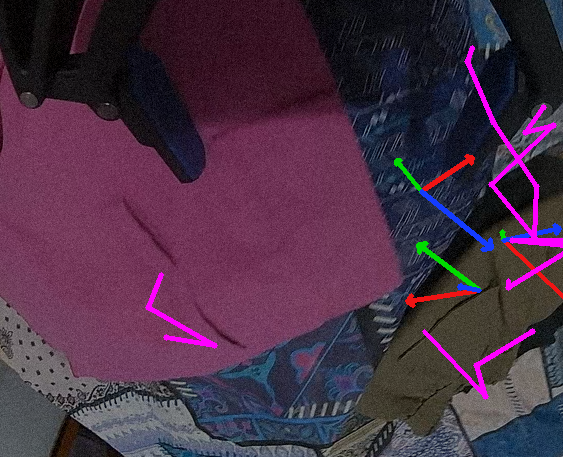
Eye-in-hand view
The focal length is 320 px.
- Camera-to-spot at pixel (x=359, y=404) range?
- 24.9 cm
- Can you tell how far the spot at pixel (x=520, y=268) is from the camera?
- 24.0 cm
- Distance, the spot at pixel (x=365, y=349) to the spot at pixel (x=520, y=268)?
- 18.1 cm
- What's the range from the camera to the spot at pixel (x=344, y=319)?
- 20.7 cm
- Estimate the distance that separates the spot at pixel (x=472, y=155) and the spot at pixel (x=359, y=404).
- 24.7 cm
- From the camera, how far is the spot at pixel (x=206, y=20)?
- 9.3 cm
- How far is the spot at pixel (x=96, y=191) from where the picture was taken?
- 11.8 cm
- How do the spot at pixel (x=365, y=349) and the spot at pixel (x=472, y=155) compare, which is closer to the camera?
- the spot at pixel (x=472, y=155)
